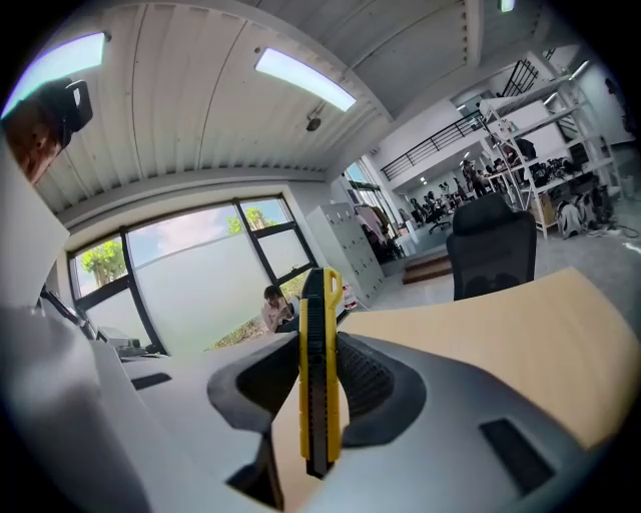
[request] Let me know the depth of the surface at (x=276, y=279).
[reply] 227.7 cm
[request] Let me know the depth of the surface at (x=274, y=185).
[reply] 239.8 cm
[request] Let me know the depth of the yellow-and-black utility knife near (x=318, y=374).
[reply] 9.4 cm
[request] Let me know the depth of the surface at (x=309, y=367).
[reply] 9.6 cm
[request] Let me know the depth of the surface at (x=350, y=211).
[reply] 277.6 cm
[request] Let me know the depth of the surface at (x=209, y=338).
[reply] 156.0 cm
